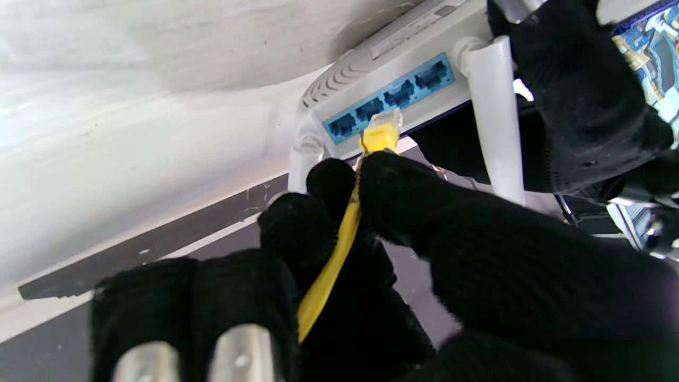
Input: Give me the range from the camera to the spot at <199, 124>. Answer in m. Leave out the unit.
Output: 0.207
Input: Tell me the distance from the viewpoint to the blue port strip at <390, 95>. Answer in m. Leave out the unit.
Output: 0.141
Input: Need to know the nearer one: the spot at <68, 200> or the spot at <527, 329>.
Output: spot at <527, 329>
Input: Compute the depth of the spot at <130, 57> in camera coordinates. Answer in m. Leave out the unit.
Output: 0.113
Input: Who's closer to the camera, the spot at <321, 34> or the spot at <319, 57>?
Output: spot at <321, 34>
Input: Compute the depth of the spot at <557, 37> in camera coordinates. Answer in m. Leave out the unit.
Output: 0.087
